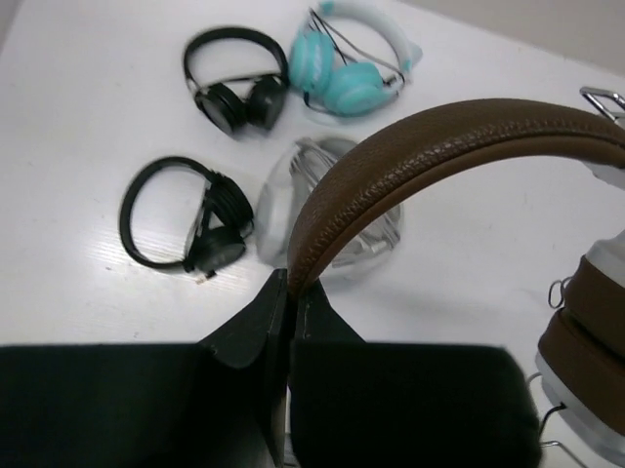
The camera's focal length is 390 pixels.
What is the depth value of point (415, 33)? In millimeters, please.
637 millimeters from the camera.

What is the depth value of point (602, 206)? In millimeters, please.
649 millimeters from the camera.

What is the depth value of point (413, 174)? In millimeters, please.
98 millimeters from the camera.

